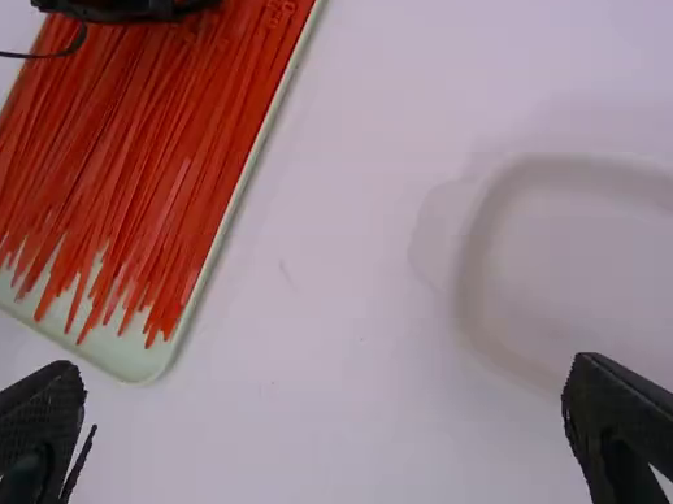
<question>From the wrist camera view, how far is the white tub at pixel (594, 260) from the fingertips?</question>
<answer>I estimate 26.7 cm.</answer>
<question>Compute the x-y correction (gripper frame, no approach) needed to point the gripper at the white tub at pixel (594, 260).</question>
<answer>Move 16.3 cm to the right and 9.4 cm down.</answer>
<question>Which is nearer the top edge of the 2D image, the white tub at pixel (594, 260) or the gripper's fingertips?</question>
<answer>The white tub at pixel (594, 260) is nearer the top of the 2D image than the gripper's fingertips.</answer>
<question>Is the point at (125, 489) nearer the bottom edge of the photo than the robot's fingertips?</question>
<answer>Yes.</answer>
